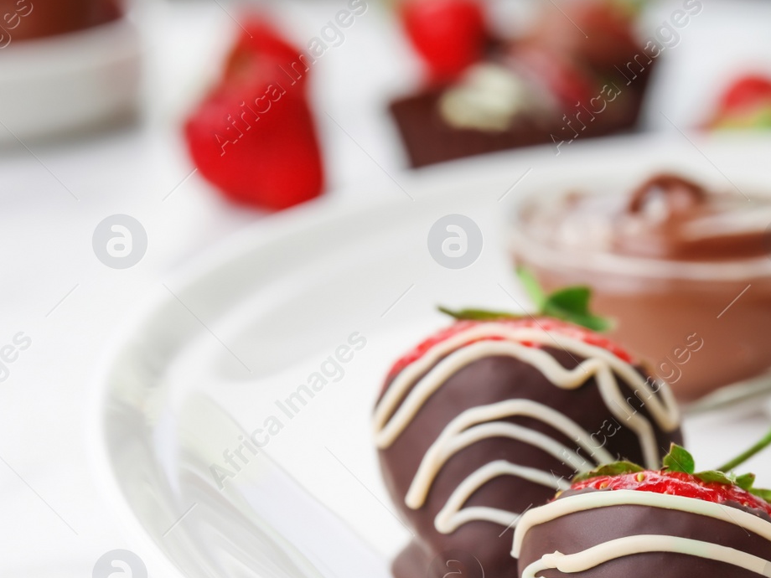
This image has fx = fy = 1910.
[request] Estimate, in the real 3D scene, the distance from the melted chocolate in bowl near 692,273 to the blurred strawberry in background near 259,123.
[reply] Roughly 153 mm.
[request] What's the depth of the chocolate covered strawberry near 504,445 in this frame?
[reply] Roughly 262 mm.
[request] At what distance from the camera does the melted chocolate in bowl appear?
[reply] Roughly 334 mm.
